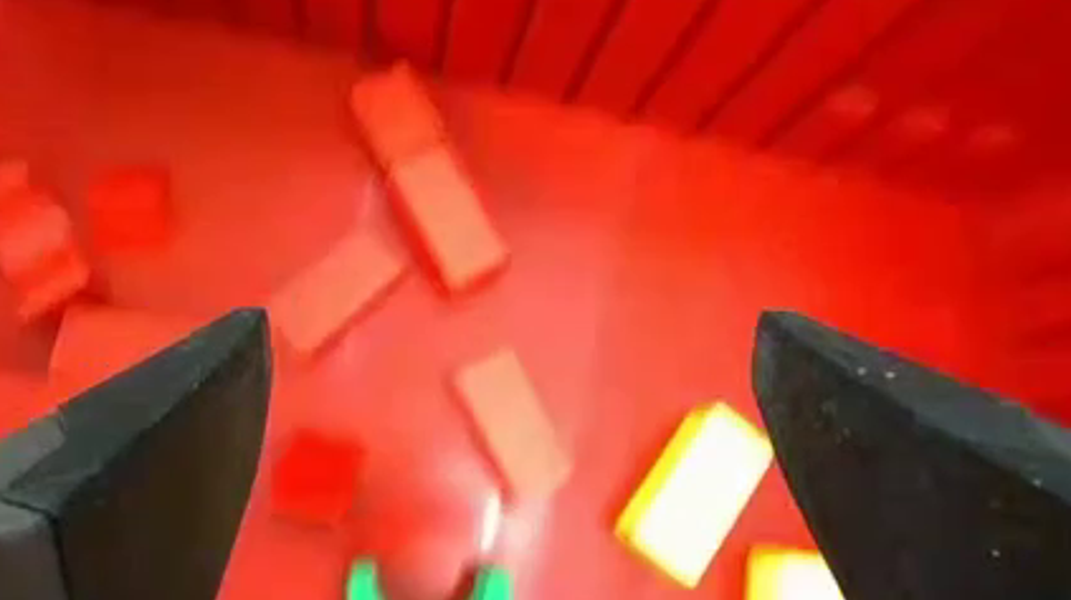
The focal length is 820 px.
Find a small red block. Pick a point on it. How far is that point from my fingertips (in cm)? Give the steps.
Where the fingertips would meet: pixel (516, 346), depth ≈ 11.0 cm
Small red block: pixel (322, 459), depth ≈ 32.4 cm
Forward = object depth - fingertip depth = 32.4 - 11.0 = 21.4 cm
Right of the fingertips ≈ -5.6 cm
Down from the fingertips ≈ 8.2 cm
Total distance = √(forward² + right² + down²) = √(21.4² + (-5.6)² + 8.2²) = 23.6 cm
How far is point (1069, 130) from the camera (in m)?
0.319
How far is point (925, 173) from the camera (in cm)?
37.5
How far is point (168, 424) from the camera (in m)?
0.075
